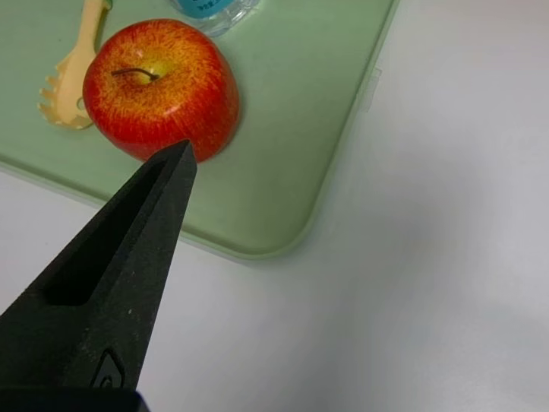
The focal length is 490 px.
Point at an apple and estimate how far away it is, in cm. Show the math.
Location: (159, 83)
Edges: (83, 88), (238, 92)
Apparent size = sqrt((238 - 83)^2 + (92 - 88)^2) = 155 px
True size: about 7.8 cm
Depth = focal length * true size / apparent size = 490 * 7.8 / 155 = 24.7 cm
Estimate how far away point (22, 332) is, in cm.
6.7
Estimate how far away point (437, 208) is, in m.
0.283
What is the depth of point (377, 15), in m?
0.324
